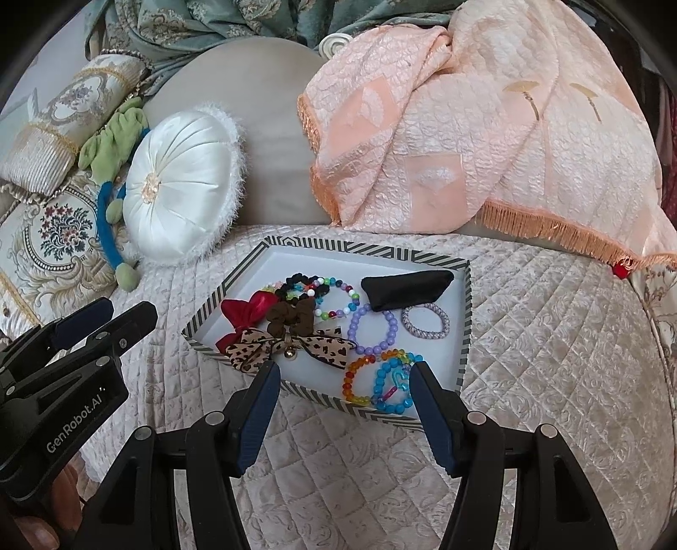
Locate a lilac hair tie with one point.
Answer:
(423, 334)

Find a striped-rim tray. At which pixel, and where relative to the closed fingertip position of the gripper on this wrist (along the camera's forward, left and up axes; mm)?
[339, 248], offset (266, 3, 117)

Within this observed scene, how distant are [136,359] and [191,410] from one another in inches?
6.72

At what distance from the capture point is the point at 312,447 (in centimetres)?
21.7

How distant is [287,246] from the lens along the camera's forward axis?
0.43 metres

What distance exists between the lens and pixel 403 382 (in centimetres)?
23.9

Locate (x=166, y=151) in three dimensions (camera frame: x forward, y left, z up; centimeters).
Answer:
(39.4, 36.7, 31.5)

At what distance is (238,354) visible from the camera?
25.6 centimetres

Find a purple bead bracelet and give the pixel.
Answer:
[353,328]

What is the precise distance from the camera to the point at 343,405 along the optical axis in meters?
0.22

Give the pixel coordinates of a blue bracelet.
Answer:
(379,383)

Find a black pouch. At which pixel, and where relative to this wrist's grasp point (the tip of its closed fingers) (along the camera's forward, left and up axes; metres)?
(406, 288), offset (0.171, -0.077, 0.051)

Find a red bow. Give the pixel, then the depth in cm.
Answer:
(240, 313), 31.9 cm

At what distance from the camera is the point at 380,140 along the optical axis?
1.201 ft

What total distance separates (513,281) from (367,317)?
23.3 centimetres

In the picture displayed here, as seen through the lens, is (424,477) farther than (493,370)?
No

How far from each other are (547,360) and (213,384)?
0.41 metres

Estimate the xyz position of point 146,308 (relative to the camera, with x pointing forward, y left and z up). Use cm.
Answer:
(12.4, 11.5, -0.5)

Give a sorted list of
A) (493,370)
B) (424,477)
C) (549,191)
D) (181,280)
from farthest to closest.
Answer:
(181,280) > (549,191) > (493,370) > (424,477)

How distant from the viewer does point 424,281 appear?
0.987ft

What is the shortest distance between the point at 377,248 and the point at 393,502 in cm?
31.6

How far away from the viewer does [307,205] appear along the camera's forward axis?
1.758ft

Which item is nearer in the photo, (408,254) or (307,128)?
(408,254)
